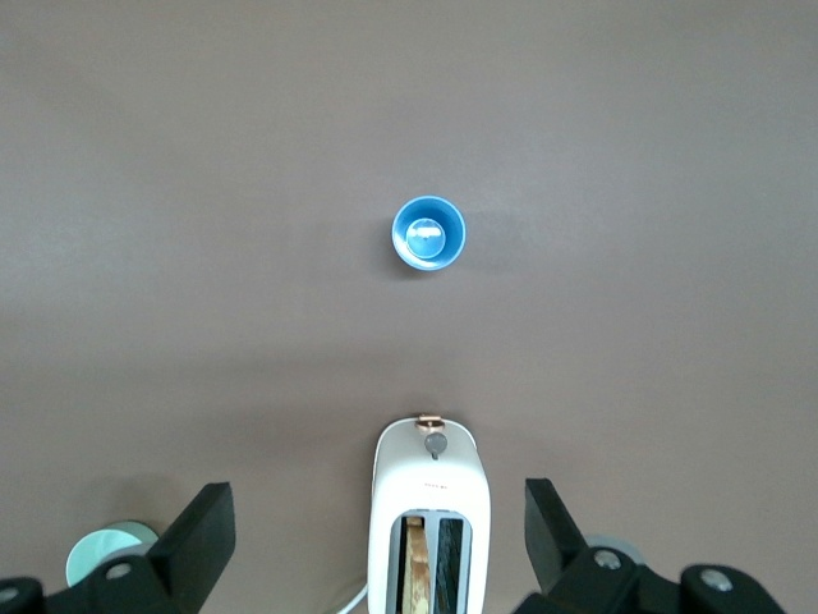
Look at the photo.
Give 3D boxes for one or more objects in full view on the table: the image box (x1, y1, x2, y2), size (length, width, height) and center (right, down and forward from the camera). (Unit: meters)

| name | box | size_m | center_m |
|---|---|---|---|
| blue cup | [392, 196, 467, 271] | [0.088, 0.087, 0.050] | [0.025, -0.092, 0.630] |

